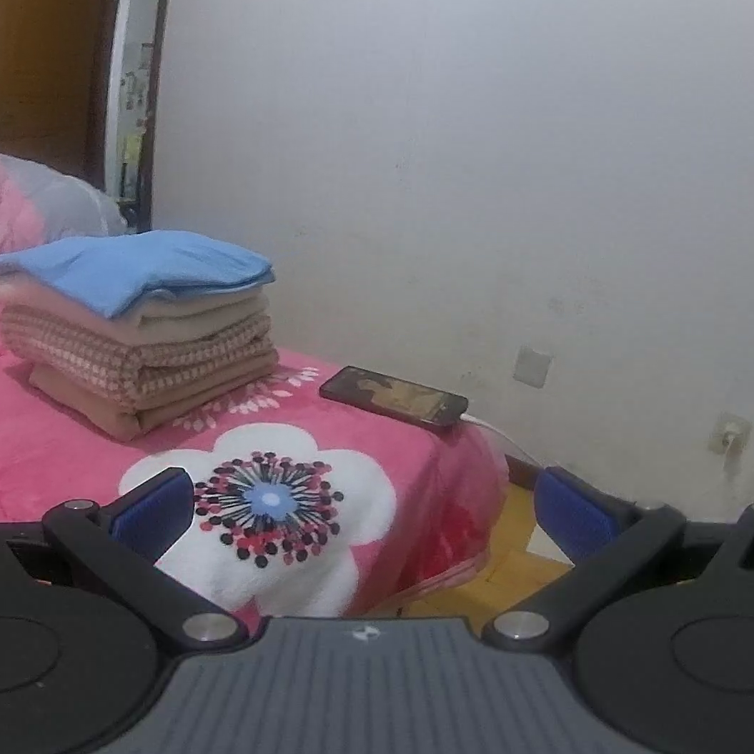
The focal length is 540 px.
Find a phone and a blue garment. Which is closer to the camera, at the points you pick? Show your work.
Phone: at (372, 392), depth ≈ 60.0 cm
Blue garment: at (106, 272), depth ≈ 44.4 cm
Compare the depths: 44.4 < 60.0
Answer: blue garment
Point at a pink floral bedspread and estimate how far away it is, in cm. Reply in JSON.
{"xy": [392, 508], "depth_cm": 46.5}
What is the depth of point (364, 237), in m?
1.460
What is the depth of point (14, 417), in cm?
49.7
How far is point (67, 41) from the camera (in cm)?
200.8
